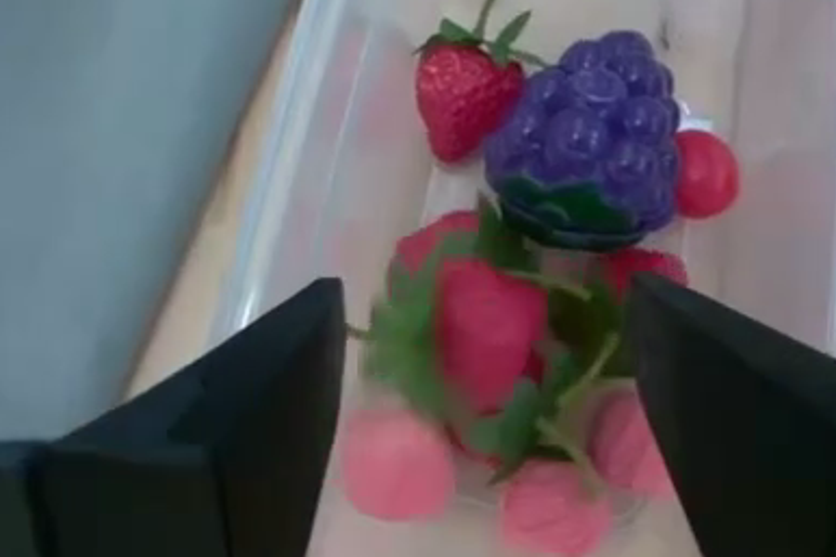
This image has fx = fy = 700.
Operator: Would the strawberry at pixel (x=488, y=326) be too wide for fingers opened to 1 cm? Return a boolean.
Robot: True
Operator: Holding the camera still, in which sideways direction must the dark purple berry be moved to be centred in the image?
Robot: Left.
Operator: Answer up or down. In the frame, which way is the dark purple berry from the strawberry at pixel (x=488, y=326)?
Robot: Up.
